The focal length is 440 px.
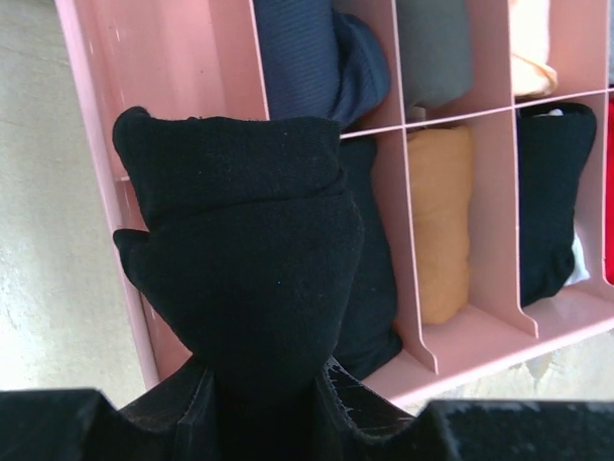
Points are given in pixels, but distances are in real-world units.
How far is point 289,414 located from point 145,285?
0.158 ft

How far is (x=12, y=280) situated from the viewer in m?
0.20

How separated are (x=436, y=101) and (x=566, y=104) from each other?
8.2 cm

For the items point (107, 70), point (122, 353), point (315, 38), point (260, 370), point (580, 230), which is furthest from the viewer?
point (580, 230)

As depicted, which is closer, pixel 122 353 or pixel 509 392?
pixel 122 353

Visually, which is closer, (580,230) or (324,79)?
(324,79)

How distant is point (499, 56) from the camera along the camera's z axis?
0.21 m

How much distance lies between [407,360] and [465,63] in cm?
14.2

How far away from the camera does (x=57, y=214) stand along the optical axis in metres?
0.21

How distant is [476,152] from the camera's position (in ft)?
0.76

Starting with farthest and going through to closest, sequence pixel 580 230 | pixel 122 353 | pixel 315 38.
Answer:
pixel 580 230 > pixel 122 353 > pixel 315 38

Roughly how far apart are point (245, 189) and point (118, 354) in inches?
6.86

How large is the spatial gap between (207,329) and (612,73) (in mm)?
259

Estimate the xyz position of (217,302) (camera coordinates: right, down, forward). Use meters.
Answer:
(-0.021, 0.017, 0.101)

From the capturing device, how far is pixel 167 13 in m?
0.21

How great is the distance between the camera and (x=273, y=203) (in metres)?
0.10

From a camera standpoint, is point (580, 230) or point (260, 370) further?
point (580, 230)

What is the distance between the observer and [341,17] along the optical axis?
19.4 centimetres

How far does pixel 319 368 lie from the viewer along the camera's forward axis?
10.6cm

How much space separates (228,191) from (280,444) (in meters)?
0.06

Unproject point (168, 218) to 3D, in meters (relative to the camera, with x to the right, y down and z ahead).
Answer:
(-0.033, -0.003, 0.101)

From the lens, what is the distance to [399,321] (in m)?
0.22

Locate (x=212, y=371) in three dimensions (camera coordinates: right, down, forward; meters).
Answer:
(-0.023, 0.034, 0.103)
